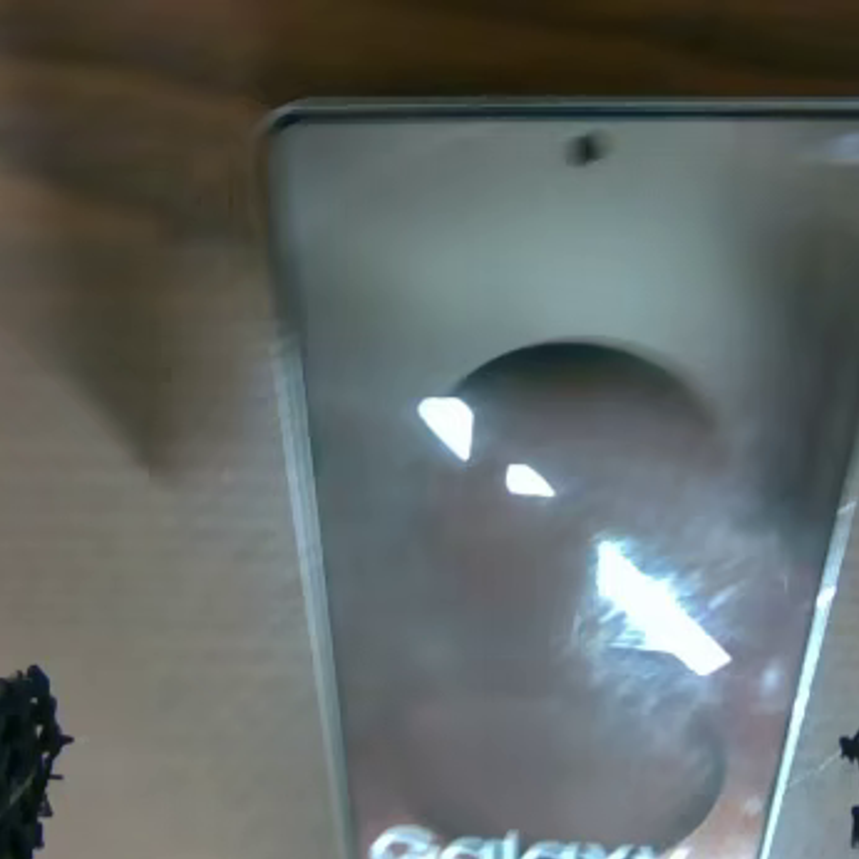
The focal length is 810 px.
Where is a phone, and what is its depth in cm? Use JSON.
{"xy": [584, 276], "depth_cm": 9.9}
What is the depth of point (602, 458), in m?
0.111
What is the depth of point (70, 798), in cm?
15.9
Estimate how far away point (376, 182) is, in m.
0.096
